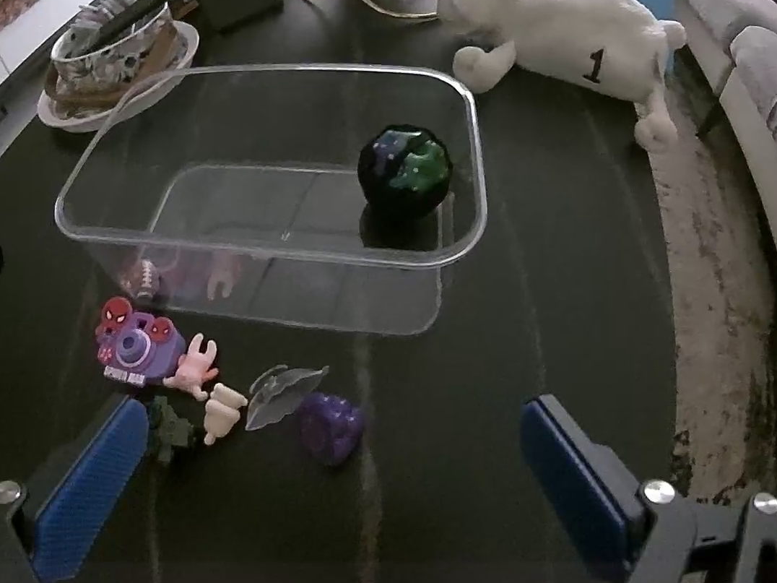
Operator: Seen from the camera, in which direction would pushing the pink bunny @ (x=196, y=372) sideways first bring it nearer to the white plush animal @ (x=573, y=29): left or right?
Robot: right
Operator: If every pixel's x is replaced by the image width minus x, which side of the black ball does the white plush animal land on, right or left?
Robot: left
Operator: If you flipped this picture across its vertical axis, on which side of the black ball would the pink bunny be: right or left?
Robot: right
